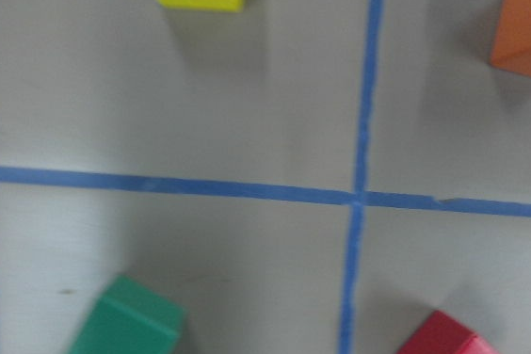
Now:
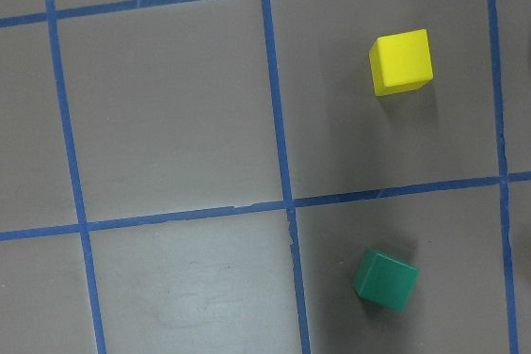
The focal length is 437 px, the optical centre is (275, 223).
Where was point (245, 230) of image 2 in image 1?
out of view
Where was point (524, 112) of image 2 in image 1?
[409, 94]
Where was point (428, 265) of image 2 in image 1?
[217, 320]
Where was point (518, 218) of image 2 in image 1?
[371, 265]
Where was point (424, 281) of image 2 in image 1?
[205, 344]
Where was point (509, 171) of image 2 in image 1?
[369, 188]
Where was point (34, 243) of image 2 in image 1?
out of view
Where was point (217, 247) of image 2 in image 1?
out of view
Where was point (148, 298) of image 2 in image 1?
out of view
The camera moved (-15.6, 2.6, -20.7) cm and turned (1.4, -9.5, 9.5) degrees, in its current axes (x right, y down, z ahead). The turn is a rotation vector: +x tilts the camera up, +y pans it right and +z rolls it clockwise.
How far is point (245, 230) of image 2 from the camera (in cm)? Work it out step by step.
Same point in image 1: out of view, so can't triangulate
Depth by eye ≈ 50.8 cm
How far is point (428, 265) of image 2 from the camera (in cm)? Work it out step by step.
Same point in image 1: (217, 320)
Lens distortion: small
Corrected for the turn = (217, 320) rotated by (-1.4, 9.5, -9.5) degrees = (307, 333)
Shift in x = 307 - 428 = -121 px
Pixels from centre = 307 - 275 = 32 px
Depth = (focal length * move right - pixels from centre * move ahead) / shift = (437 * (-15.6) - 32 * (-20.7)) / (-121) = (-6817.2 - (-662.4)) / (-121) = -6154.8 / (-121) = 50.9 cm
